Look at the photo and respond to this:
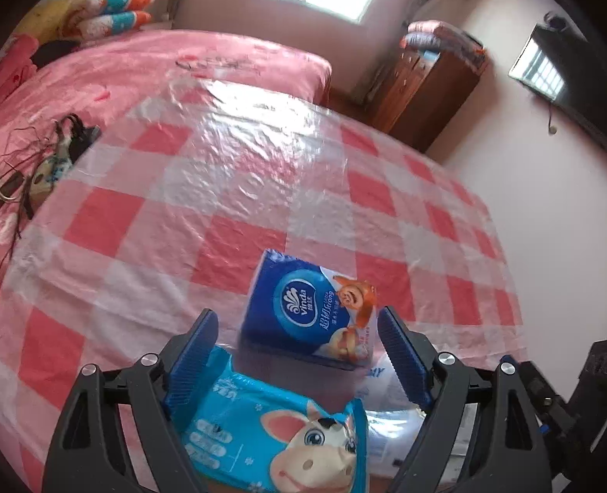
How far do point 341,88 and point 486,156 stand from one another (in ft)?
5.87

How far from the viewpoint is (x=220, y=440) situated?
0.220 feet

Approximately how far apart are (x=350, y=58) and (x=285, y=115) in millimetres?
2309

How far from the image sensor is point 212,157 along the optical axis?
197 millimetres

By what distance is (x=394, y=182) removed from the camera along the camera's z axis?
0.916 ft

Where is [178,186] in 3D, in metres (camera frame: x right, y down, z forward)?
(-0.099, -0.048, 0.167)

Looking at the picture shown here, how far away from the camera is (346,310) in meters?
0.12

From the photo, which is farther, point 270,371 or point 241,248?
point 241,248

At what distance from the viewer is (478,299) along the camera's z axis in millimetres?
220

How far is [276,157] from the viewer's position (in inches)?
8.86

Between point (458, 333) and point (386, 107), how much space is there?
1.81m

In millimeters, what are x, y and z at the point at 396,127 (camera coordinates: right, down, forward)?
(608, -772, 1327)

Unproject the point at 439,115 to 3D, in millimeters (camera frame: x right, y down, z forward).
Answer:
(877, -839, 1170)

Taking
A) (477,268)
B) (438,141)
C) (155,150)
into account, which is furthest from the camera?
(438,141)

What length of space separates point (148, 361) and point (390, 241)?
0.685 ft

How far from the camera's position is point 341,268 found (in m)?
0.18

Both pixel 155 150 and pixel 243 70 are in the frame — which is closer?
pixel 155 150

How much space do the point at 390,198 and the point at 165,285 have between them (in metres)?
0.24

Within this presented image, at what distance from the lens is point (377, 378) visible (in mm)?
131

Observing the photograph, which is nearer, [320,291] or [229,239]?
[320,291]

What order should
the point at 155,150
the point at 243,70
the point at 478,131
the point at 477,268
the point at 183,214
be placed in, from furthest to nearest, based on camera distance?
the point at 478,131 > the point at 243,70 > the point at 477,268 > the point at 155,150 > the point at 183,214

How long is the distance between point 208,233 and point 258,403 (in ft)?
0.37

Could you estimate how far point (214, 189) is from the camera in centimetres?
17.7
